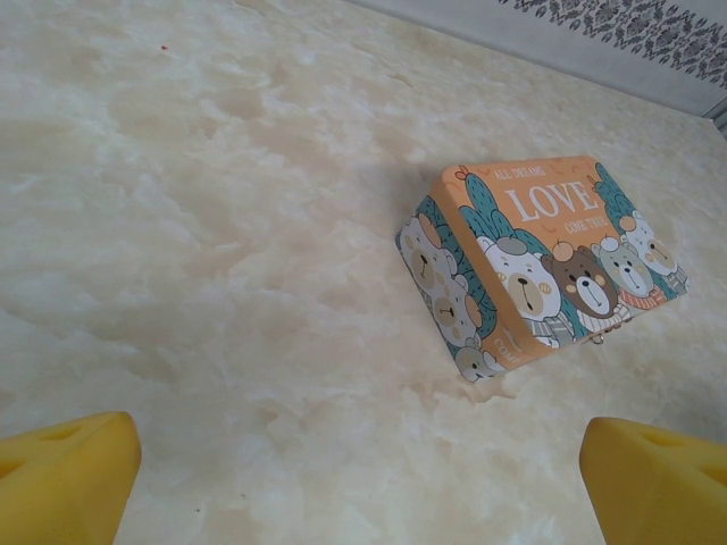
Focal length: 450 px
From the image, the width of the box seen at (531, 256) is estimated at 128 millimeters.
